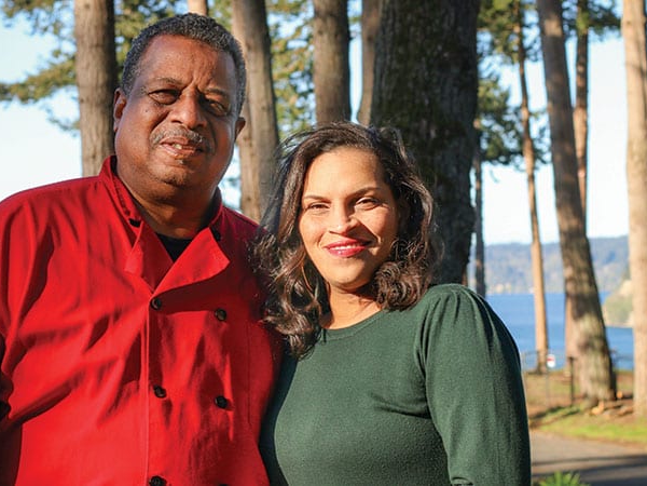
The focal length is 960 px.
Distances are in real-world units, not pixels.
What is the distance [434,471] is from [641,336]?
14.3m

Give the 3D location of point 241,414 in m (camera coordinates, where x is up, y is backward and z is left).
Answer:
(-0.50, -2.80, 0.24)

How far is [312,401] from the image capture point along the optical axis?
2.83m

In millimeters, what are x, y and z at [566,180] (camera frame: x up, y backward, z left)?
(1168, -18128, -4580)

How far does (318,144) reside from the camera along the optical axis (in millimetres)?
2967

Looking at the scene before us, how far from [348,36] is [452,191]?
12.0ft

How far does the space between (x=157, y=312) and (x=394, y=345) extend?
0.67m

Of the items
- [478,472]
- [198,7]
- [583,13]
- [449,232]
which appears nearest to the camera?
[478,472]

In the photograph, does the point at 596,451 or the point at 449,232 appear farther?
the point at 596,451

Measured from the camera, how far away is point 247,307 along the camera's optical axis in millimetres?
3013

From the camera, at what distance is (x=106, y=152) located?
21.0 feet

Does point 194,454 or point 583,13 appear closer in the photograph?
point 194,454

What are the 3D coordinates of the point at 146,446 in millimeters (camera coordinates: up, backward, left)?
(-541, -2538, 472)

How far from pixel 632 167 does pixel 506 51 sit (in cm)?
908

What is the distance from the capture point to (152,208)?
2.88 m

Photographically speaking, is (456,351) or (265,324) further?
(265,324)

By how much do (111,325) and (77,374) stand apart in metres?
0.16

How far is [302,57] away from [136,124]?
1814cm

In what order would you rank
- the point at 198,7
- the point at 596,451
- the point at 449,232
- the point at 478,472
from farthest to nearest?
the point at 596,451 > the point at 198,7 > the point at 449,232 > the point at 478,472

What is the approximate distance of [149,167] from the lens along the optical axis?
2.81m

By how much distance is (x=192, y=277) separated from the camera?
9.05 ft

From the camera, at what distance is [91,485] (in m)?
2.49

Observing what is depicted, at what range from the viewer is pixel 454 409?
2464 millimetres
